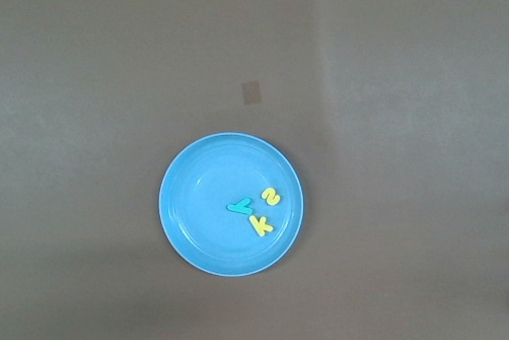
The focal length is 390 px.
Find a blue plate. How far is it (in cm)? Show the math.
Pixel: (226, 168)
Endpoints: (159, 204), (302, 204)
Apparent size = 302 - 159 = 143 px
Actual size ~ 19.7 cm
Depth = focal length * actual size / apparent size = 390 * 19.7 / 143 = 53.7 cm
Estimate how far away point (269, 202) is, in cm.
55.3
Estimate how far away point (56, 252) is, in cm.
57.0
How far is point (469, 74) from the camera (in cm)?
54.0
